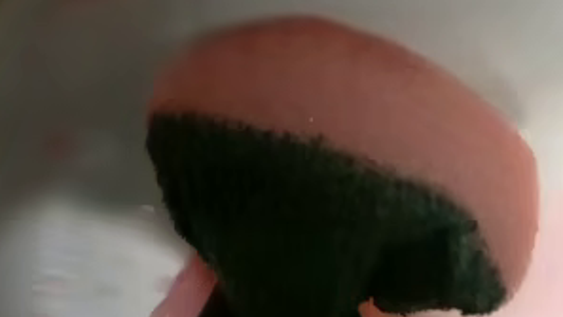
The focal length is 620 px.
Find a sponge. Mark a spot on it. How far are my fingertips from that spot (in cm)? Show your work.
Where the fingertips would meet: at (271, 296), depth ~ 9.5 cm
Sponge: at (347, 171), depth ~ 8.6 cm
Ahead = object depth - fingertip depth = 8.6 - 9.5 = -0.9 cm
Right of the fingertips ~ 1.1 cm
Down from the fingertips ~ -2.1 cm
Straight-line distance = sqrt(ahead**2 + right**2 + down**2) = sqrt((-0.9)**2 + 1.1**2 + (-2.1)**2) = 2.5 cm
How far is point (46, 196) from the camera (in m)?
0.091
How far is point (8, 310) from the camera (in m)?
0.096
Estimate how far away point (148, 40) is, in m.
0.085
